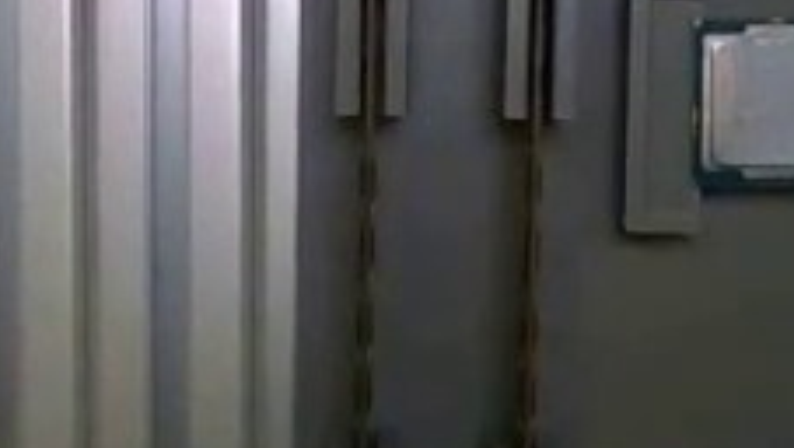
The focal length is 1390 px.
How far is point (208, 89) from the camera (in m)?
0.32
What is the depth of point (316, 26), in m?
0.32
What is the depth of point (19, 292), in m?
0.33
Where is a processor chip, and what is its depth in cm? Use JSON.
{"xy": [778, 82], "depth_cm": 30.3}
